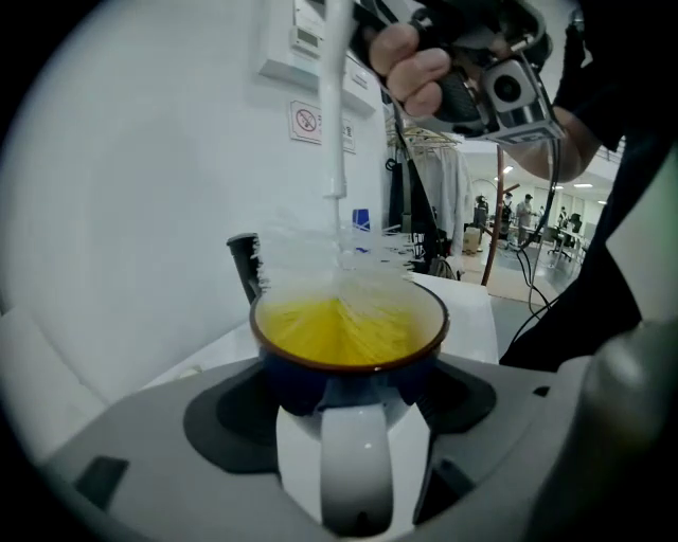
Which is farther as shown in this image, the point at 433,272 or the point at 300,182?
the point at 433,272

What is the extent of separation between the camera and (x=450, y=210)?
938mm

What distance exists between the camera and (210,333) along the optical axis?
0.249 metres

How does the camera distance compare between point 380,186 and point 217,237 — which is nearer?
point 217,237

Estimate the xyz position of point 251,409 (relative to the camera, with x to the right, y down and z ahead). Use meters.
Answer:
(-0.046, 0.070, 0.060)

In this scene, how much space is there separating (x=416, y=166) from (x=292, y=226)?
0.508 meters

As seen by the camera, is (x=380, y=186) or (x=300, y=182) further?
(x=380, y=186)

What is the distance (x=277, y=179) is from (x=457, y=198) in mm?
1145

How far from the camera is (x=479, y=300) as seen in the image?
0.288 metres

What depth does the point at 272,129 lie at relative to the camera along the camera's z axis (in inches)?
10.28

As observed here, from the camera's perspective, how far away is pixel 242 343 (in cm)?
23.9

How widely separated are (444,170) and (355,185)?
2.746ft

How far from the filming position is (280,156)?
293 mm

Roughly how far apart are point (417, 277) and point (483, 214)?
326.1 centimetres

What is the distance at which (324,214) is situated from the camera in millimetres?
430

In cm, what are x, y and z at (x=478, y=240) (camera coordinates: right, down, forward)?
(228.6, -52.6, 217.6)

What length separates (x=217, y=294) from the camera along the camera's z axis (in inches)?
10.10
